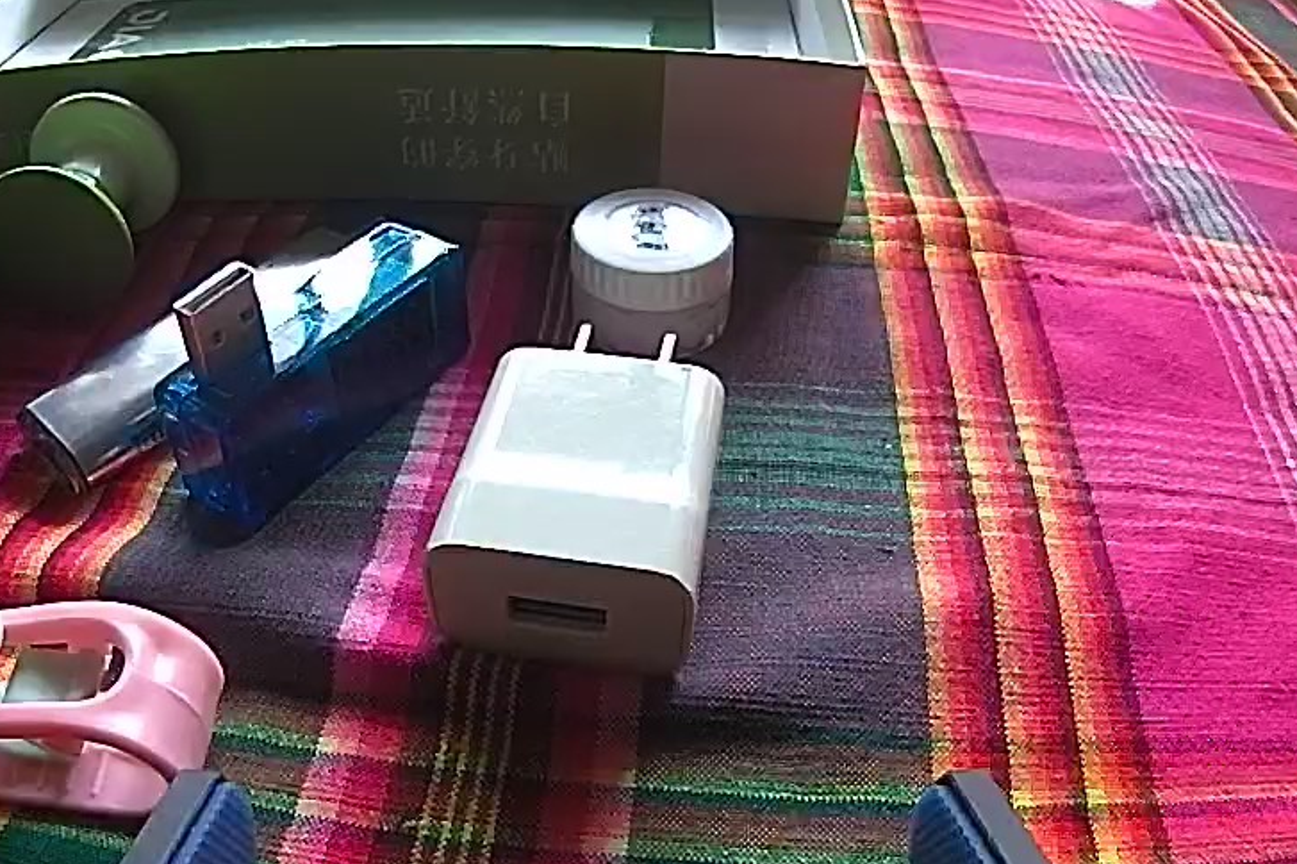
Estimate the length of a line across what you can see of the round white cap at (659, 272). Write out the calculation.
True span ≈ 2.7 cm
Endpoints: (566, 264), (733, 280)
Apparent span = √((733 − 566)² + (280 − 264)²) = 168 px
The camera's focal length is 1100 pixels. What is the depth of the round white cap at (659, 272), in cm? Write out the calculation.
Depth = focal length × true span / apparent span = 1100 × 2.7 / 168 = 17.7 cm
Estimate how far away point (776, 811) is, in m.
0.124
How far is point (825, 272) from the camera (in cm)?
19.9
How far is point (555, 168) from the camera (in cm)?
20.5
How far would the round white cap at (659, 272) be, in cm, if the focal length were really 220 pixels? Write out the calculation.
Depth = focal length × true span / apparent span = 220 × 2.7 / 168 = 3.5 cm
